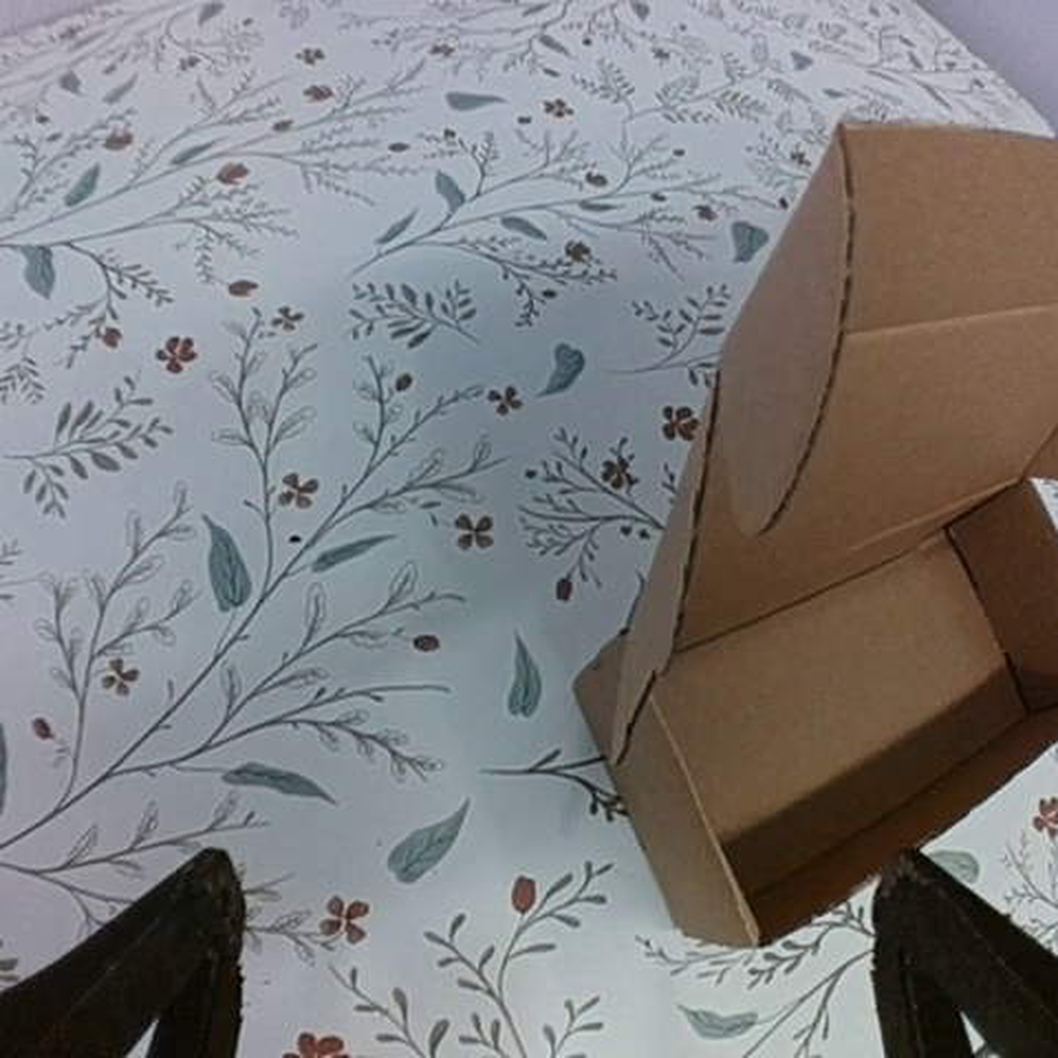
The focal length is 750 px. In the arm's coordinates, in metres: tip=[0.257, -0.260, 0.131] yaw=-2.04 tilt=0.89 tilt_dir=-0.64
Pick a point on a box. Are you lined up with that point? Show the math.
Box: at (851, 706)
Going straight down, the gripper lands at: (471, 872)
Error right in the picture: about 0.134 m
Error up in the picture: about 0.054 m
Picture right, in the arm's axes = (cos(yaw), sin(yaw)) = (cos(-2.04), sin(-2.04)) = (-0.452, -0.892)
Picture up, in the arm's axes = (-sin(yaw), cos(yaw)) = (0.892, -0.452)
Move = error right * picture right + error up * picture up = 0.134 * (-0.452, -0.892) + 0.054 * (0.892, -0.452) = (-0.012, -0.144) m
Target = tip + move = (0.257, -0.260) + (-0.012, -0.144) = (0.245, -0.404) m
Distance to move = sqrt((-0.012)^2 + (-0.144)^2) = 0.144 m
Lined up (within 0.02 m)? 0.144 >= 0.02, so no
